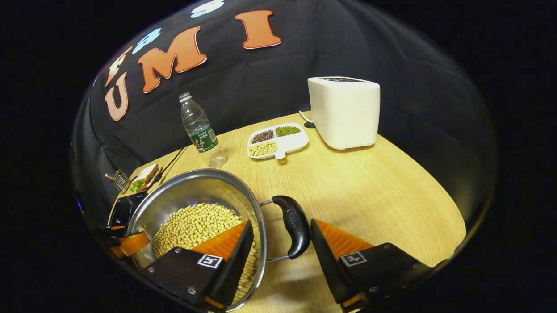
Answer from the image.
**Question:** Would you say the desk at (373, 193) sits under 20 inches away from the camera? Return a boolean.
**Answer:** true

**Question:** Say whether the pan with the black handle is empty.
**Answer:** No, it isn't empty.

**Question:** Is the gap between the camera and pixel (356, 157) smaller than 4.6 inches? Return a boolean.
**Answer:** false

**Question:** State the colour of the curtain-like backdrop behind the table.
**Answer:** The backdrop is black.

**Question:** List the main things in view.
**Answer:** Metal pan of yellowish beans, plastic bottle, divided tray, white appliance, wooden table, letters on a backdrop, gripper fingers

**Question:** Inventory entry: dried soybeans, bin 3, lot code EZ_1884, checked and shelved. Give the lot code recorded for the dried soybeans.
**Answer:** EZ_1884

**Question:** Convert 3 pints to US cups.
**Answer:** 6 US cups

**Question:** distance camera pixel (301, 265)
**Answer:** About 4.6 inches.

